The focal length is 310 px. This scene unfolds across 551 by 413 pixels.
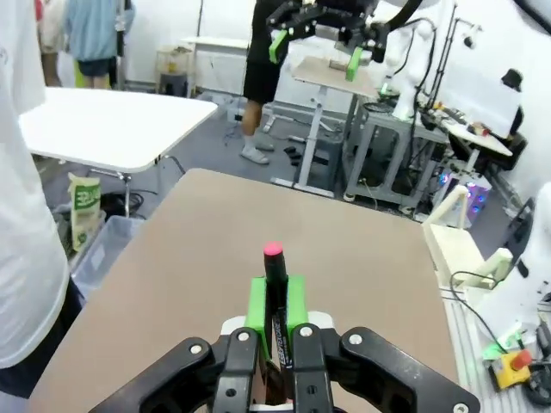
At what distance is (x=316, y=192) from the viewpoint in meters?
2.248

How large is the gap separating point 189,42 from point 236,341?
11.752 ft

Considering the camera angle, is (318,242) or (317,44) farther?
(317,44)

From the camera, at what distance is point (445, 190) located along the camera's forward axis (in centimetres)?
226.7

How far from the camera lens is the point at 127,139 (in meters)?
0.830

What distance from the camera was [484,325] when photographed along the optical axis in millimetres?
645

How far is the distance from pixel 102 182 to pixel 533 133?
420.3 cm

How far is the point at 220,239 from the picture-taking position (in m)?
0.575

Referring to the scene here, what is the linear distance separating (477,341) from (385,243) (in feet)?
1.182

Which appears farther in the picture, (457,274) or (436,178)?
(436,178)

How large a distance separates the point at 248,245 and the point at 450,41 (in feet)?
8.562

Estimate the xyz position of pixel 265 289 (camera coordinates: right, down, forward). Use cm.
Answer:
(-0.5, 3.4, 13.6)

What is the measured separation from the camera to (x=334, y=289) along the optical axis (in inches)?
20.57

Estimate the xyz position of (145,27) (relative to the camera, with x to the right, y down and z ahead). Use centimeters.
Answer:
(-166.4, -233.9, 319.5)

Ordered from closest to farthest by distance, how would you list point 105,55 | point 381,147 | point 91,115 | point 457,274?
point 457,274 < point 91,115 < point 105,55 < point 381,147

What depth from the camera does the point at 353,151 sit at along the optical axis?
2519 mm

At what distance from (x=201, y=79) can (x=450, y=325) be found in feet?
11.941

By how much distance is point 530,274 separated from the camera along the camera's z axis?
20.22 inches

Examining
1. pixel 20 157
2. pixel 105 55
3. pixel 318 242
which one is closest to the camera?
pixel 20 157

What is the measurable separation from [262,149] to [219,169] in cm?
55.7

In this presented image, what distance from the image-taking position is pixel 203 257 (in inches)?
20.93

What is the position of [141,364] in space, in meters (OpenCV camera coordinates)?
(-0.180, 0.201, 0.354)

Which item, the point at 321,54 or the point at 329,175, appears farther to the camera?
the point at 321,54
